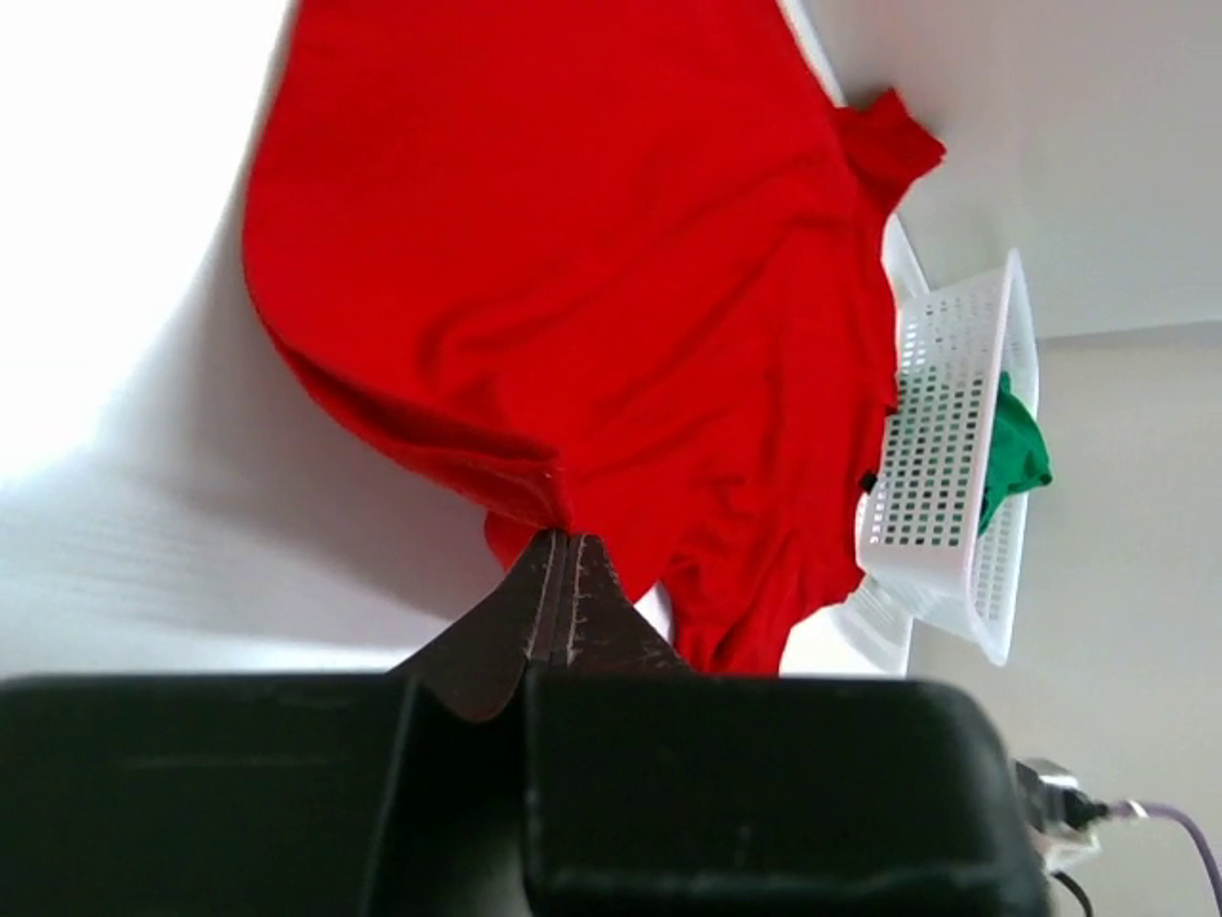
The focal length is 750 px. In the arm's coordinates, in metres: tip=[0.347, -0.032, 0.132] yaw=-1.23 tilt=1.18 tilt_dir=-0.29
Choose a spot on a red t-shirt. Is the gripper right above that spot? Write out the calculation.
Red t-shirt: at (573, 251)
Spot straight below the gripper: (241, 512)
Error right in the picture ≈ 0.130 m
Error up in the picture ≈ 0.098 m
Picture right, in the arm's axes = (cos(yaw), sin(yaw)) = (cos(-1.23), sin(-1.23)) = (0.334, -0.942)
Picture up, in the arm's axes = (-sin(yaw), cos(yaw)) = (0.942, 0.334)
Move = error right × picture right + error up × picture up = 0.130 × (0.334, -0.942) + 0.098 × (0.942, 0.334) = (0.136, -0.090) m
Goal = tip + move = (0.347, -0.032) + (0.136, -0.090) = (0.483, -0.122) m
Length of the move = √(0.136² + (-0.090)²) = 0.163 m
Lined up (within 0.02 m)? 0.163 ≥ 0.02, so no
